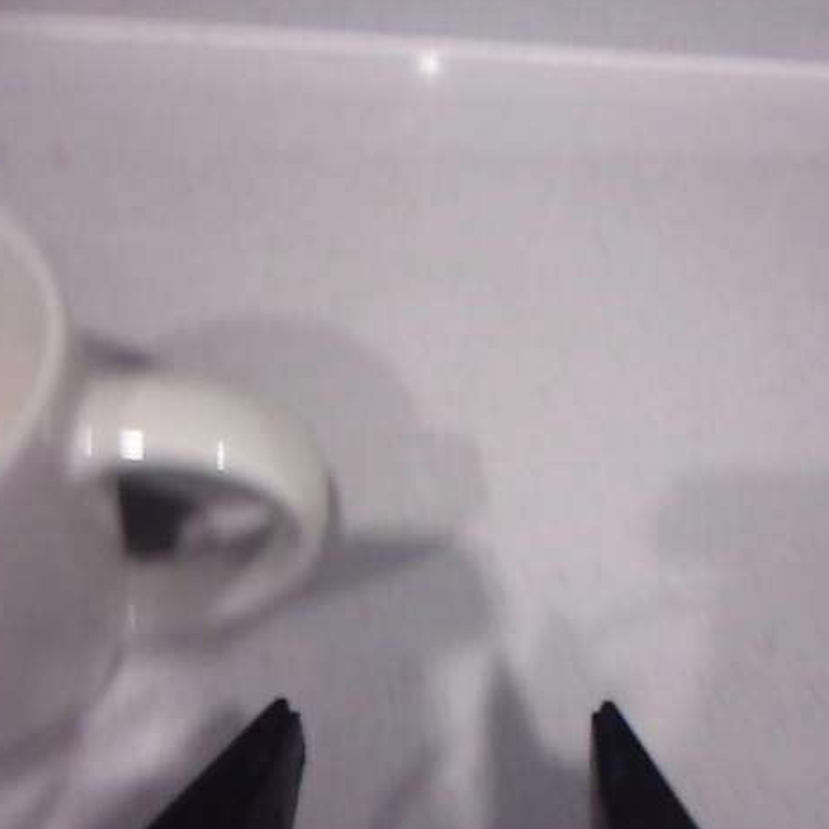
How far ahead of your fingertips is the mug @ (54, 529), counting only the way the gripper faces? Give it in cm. Something like 2.7 centimeters.
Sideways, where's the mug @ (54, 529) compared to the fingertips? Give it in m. Just about 0.059 meters left.
